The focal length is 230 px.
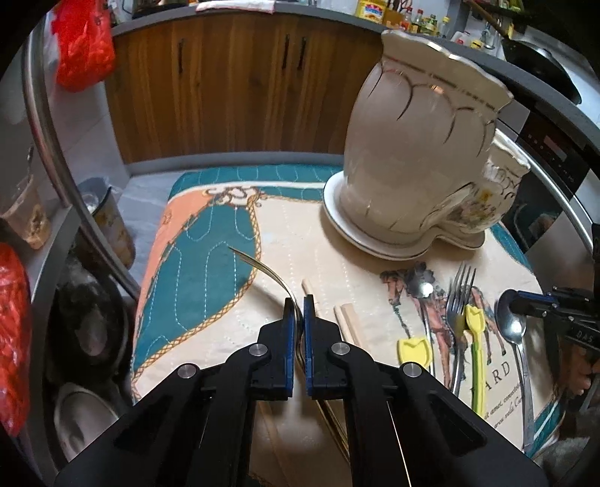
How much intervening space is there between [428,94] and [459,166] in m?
0.040

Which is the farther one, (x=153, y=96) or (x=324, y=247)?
(x=153, y=96)

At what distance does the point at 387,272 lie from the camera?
16.8cm

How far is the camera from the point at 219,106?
0.774m

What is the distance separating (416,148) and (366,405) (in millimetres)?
109

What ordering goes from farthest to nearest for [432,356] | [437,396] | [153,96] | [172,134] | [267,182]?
1. [172,134]
2. [153,96]
3. [267,182]
4. [432,356]
5. [437,396]

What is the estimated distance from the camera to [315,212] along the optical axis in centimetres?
19.2

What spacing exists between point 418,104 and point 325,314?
0.425 ft

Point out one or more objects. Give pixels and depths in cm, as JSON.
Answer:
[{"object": "ceramic holder", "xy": [420, 157], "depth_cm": 9.8}, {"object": "wooden cabinet", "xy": [225, 94], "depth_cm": 73.6}, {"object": "patterned mat", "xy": [210, 262], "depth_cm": 14.6}]

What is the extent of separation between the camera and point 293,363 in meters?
0.076

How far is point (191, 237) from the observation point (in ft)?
0.508

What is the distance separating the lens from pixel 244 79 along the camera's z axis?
0.703 m

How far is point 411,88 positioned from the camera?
0.264 feet

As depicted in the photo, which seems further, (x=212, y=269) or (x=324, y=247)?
(x=324, y=247)

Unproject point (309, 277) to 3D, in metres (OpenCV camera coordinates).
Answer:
(0.006, 0.020, 0.154)

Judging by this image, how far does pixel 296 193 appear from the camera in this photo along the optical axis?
20.3 cm

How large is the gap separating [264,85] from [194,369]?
96.5cm

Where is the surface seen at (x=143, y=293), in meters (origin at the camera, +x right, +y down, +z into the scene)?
(-0.111, 0.032, 0.134)
